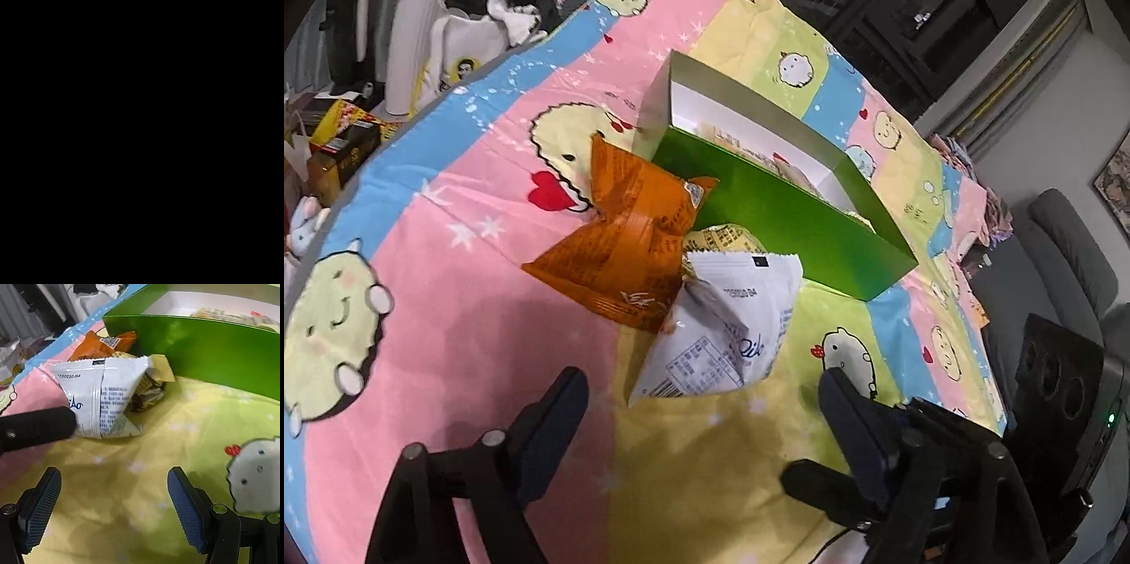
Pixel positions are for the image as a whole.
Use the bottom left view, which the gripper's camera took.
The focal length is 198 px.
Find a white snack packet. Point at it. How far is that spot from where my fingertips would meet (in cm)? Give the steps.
Where the fingertips would meet: at (116, 473), depth ≈ 12.9 cm
White snack packet: at (104, 397), depth ≈ 13.8 cm
Forward = object depth − fingertip depth = 13.8 − 12.9 = 0.9 cm
Right of the fingertips ≈ -0.8 cm
Down from the fingertips ≈ -5.1 cm
Total distance = √(forward² + right² + down²) = √(0.9² + (-0.8)² + (-5.1)²) = 5.2 cm
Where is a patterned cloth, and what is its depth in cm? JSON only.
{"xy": [213, 455], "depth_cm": 14.1}
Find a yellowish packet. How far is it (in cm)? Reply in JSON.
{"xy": [151, 388], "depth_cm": 16.1}
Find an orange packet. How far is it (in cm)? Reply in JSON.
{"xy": [104, 343], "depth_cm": 18.3}
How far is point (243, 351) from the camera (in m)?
0.135
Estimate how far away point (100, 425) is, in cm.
14.3
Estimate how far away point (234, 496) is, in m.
0.114
